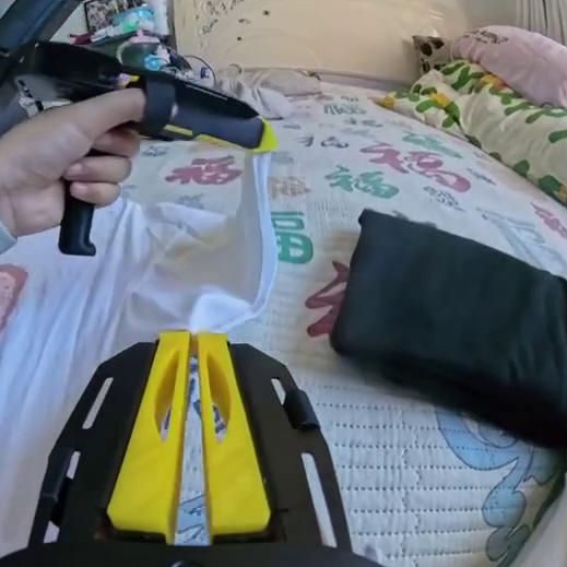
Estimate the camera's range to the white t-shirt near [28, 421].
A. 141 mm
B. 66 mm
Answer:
A. 141 mm
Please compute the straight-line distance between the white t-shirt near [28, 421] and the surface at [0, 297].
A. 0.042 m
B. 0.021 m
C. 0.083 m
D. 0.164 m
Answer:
D. 0.164 m
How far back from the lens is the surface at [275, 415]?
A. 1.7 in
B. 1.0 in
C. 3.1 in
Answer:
C. 3.1 in
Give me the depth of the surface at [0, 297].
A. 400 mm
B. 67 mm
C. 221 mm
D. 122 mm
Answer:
C. 221 mm
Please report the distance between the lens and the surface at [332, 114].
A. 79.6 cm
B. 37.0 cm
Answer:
A. 79.6 cm
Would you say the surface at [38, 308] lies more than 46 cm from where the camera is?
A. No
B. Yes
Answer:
A. No
